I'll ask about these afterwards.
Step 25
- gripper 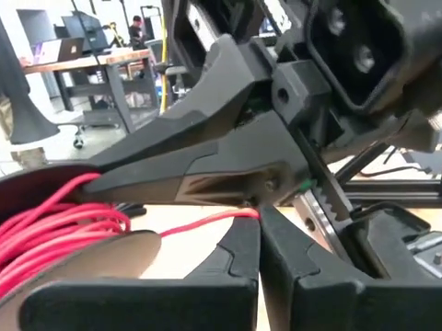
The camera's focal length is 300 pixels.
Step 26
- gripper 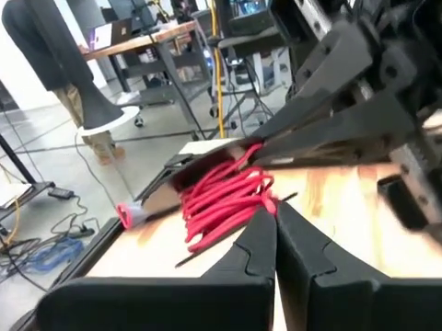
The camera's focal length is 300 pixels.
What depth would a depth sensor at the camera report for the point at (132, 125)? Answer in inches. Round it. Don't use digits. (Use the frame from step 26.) one hundred seventy-two inches
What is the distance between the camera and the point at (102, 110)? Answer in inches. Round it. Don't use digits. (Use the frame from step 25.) one hundred forty-six inches
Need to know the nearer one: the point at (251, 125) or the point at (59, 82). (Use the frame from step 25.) the point at (251, 125)
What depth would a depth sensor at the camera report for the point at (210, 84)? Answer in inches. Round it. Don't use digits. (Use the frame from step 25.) five inches
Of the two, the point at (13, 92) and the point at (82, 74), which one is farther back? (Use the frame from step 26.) the point at (13, 92)
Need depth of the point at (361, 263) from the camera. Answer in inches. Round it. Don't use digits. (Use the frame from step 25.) four inches
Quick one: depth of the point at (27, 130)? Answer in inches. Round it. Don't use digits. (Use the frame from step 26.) one hundred ninety-nine inches
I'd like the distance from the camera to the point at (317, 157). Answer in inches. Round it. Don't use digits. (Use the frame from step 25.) five inches
